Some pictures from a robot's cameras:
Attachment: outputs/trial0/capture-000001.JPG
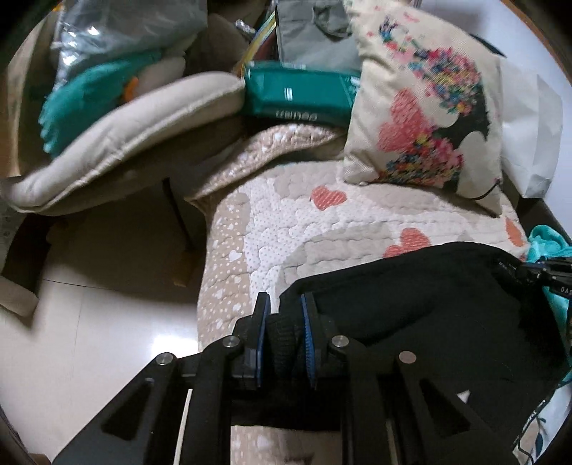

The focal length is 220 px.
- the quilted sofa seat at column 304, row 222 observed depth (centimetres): 23.8
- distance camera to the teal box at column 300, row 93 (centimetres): 27.8
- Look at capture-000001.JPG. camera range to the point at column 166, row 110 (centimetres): 19.8
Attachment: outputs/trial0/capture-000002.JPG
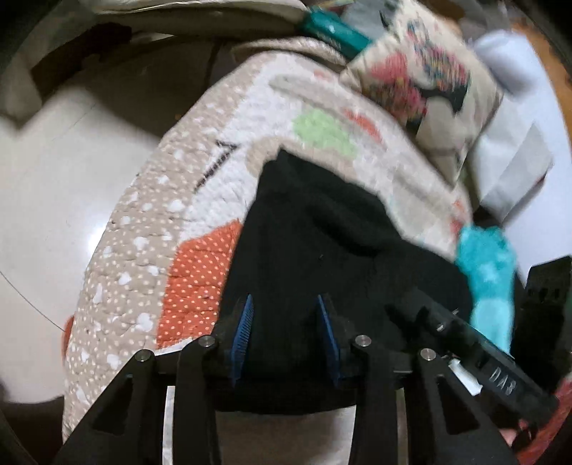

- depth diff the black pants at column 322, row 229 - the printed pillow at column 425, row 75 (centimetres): -11.4
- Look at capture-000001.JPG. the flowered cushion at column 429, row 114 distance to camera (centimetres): 21.0
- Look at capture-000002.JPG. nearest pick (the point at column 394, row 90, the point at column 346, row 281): point at column 346, row 281
